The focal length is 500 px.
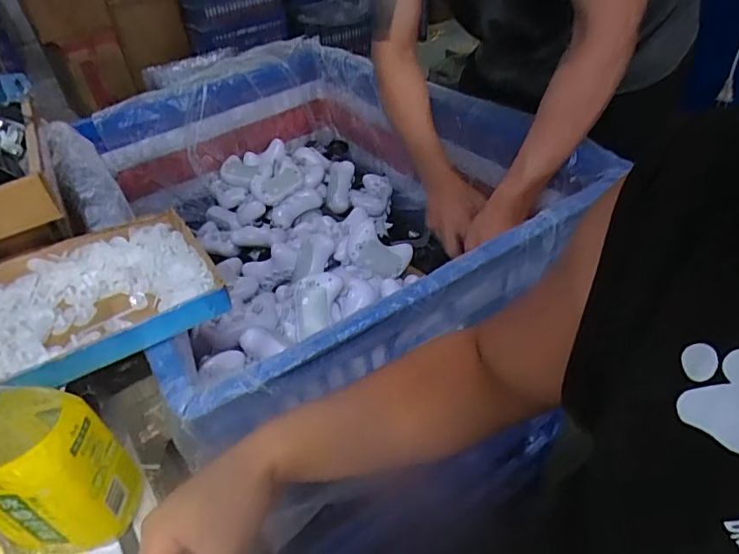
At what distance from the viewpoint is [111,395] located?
22.24 inches

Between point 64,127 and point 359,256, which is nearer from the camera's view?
point 359,256

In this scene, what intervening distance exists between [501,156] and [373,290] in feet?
1.103

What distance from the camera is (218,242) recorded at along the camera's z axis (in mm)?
1031

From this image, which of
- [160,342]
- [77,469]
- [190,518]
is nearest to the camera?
[190,518]

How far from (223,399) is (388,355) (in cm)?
19.8

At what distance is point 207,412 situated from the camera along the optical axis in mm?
416

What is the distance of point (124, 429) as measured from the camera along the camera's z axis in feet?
1.760

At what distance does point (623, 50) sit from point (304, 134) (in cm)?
82.0

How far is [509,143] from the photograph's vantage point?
845mm

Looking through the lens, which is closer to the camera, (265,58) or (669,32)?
(669,32)

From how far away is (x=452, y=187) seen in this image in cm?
80.3

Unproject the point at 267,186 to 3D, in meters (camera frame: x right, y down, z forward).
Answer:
(-0.213, -0.187, 1.032)

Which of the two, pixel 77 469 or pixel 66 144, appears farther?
pixel 66 144

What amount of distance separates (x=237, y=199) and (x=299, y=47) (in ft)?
1.259

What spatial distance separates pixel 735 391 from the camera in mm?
206

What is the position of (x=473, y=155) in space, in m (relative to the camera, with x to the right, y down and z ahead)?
(0.180, -0.210, 0.873)

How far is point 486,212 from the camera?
0.703m

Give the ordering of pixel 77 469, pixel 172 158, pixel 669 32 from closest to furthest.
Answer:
pixel 77 469, pixel 669 32, pixel 172 158

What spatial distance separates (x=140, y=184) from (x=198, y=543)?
983 mm

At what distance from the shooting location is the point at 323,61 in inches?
43.85

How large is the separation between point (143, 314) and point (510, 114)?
0.632m

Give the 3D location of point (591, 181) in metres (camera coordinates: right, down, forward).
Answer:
(0.286, -0.123, 0.658)
